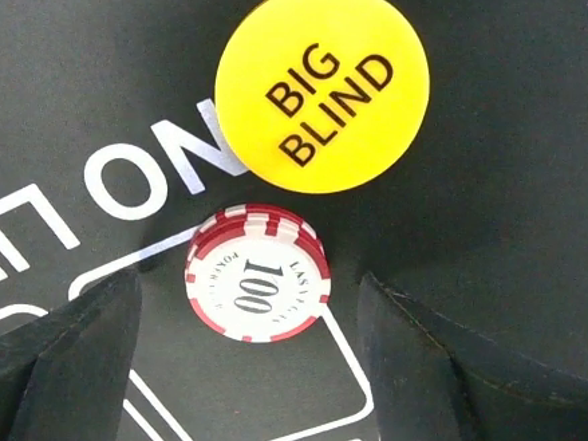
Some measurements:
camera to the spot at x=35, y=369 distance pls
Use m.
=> The spot at x=35, y=369 lies at roughly 0.077 m from the camera.
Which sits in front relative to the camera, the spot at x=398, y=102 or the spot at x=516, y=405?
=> Weighing the spot at x=398, y=102 against the spot at x=516, y=405 for camera distance, the nearer is the spot at x=516, y=405.
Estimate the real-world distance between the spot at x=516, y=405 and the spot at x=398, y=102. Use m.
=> Taking depth into account, the spot at x=516, y=405 and the spot at x=398, y=102 are 0.079 m apart.
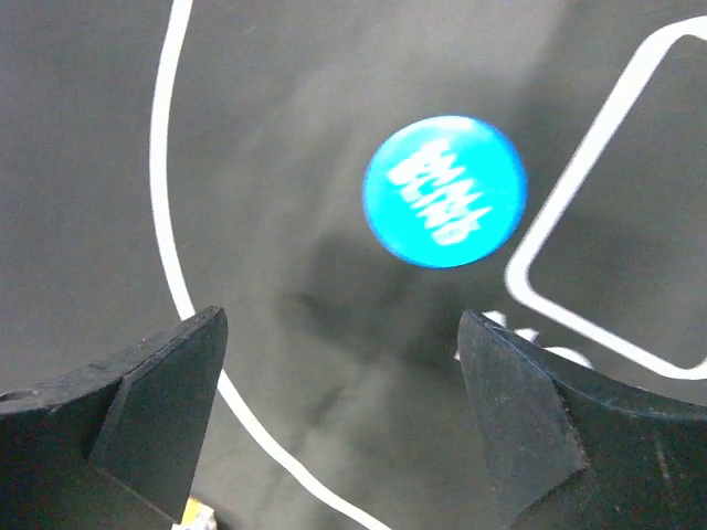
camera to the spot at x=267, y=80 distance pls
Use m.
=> The spot at x=267, y=80 lies at roughly 0.158 m from the camera.
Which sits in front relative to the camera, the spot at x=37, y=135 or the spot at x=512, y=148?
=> Weighing the spot at x=37, y=135 against the spot at x=512, y=148 for camera distance, the nearer is the spot at x=512, y=148.
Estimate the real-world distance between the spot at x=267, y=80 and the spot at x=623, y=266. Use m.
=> Taking depth into account, the spot at x=267, y=80 and the spot at x=623, y=266 are 0.138 m apart.
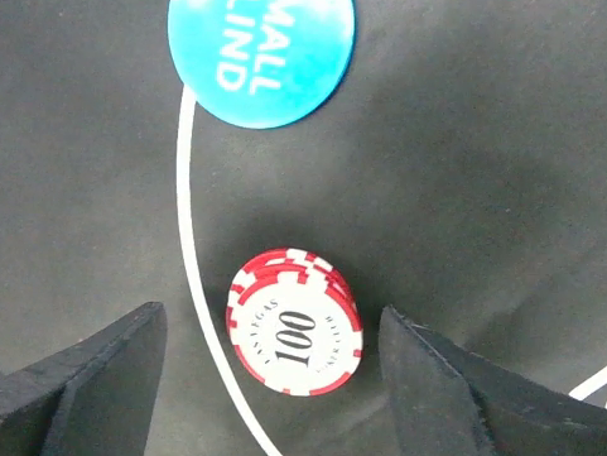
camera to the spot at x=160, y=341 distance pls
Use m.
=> The spot at x=160, y=341 lies at roughly 0.149 m from the camera.
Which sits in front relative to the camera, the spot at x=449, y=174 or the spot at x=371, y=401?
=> Weighing the spot at x=449, y=174 against the spot at x=371, y=401 for camera distance, the nearer is the spot at x=449, y=174.
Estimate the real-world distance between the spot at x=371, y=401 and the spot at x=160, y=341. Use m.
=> Taking depth into account, the spot at x=371, y=401 and the spot at x=160, y=341 are 0.070 m apart.
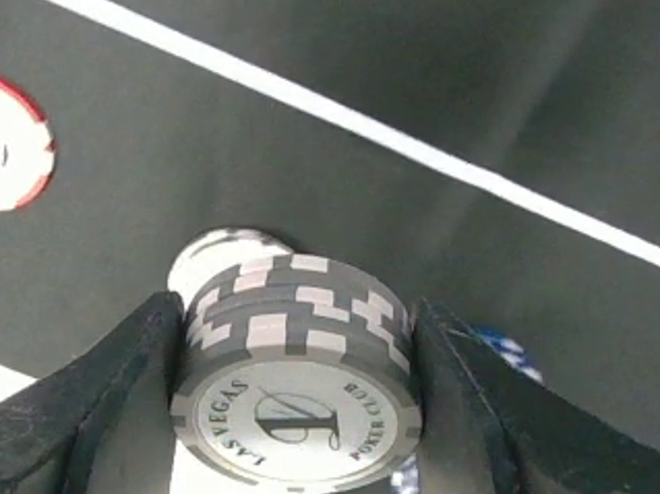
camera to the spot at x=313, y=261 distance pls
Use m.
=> The spot at x=313, y=261 lies at roughly 0.132 m from the camera.
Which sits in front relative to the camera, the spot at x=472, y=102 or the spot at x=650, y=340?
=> Weighing the spot at x=472, y=102 against the spot at x=650, y=340 for camera distance, the nearer is the spot at x=472, y=102.
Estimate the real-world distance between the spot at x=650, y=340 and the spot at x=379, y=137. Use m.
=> Taking depth into account, the spot at x=650, y=340 and the spot at x=379, y=137 are 0.097 m apart.
